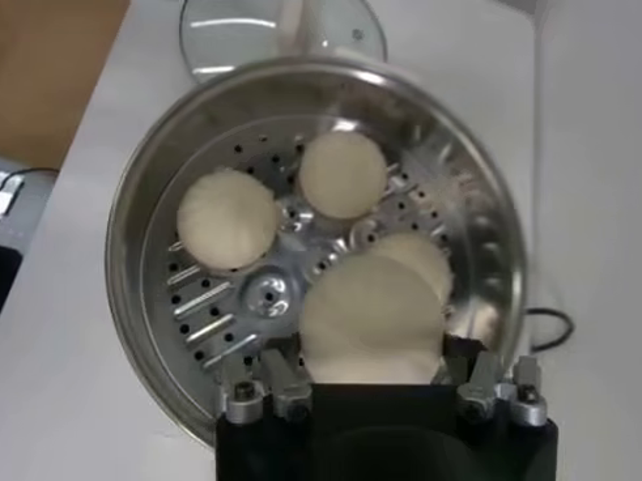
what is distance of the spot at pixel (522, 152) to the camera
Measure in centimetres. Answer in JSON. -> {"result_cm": 61.2}
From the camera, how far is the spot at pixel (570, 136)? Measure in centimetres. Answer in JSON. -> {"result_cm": 57.6}
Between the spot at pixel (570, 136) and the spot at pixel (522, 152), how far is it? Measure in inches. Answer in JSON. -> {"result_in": 2.6}
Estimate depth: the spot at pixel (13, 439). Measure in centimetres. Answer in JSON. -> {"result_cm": 41.2}
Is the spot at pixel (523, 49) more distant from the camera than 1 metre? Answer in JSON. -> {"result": false}
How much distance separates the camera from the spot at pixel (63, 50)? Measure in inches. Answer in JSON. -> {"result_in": 52.4}
